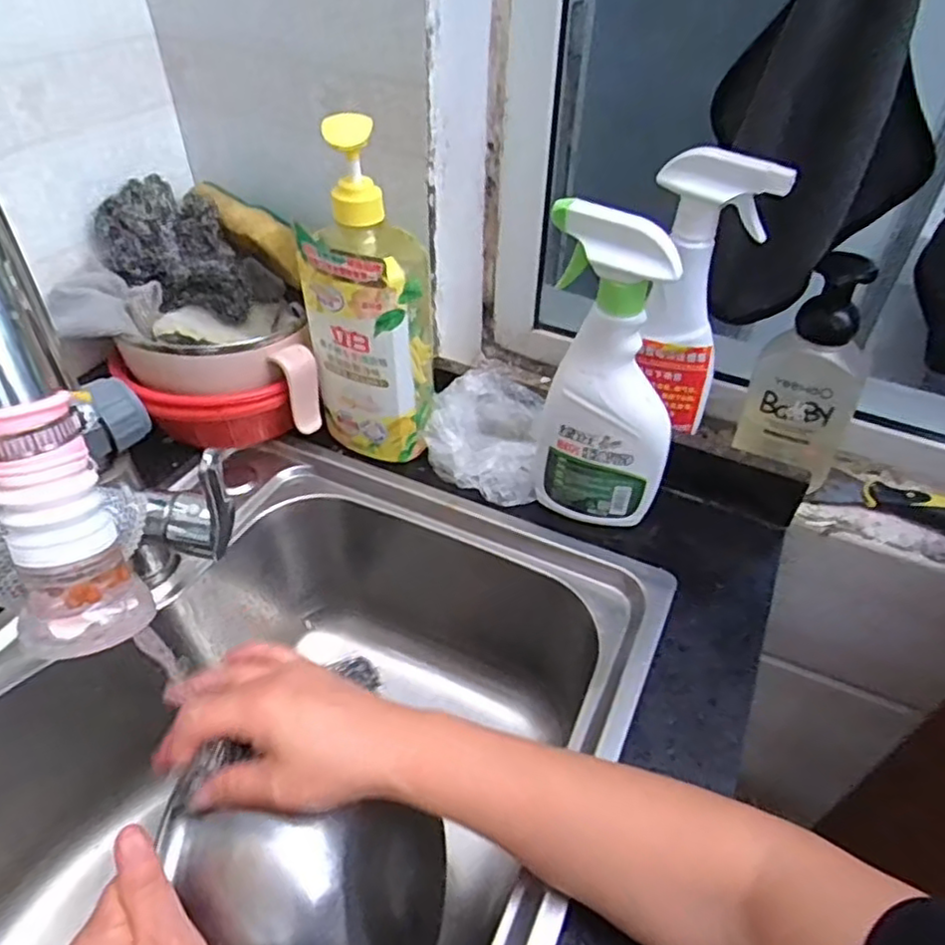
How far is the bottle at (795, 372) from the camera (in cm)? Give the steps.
Endpoints: (861, 256), (774, 461)
True size ≈ 19.0 cm
Size in the image = √((861 − 774)² + (461 − 256)²) = 223 px
Focal length ≈ 670 px
Depth = focal length × true size / size in the image = 670 × 19.0 / 223 = 57.1 cm
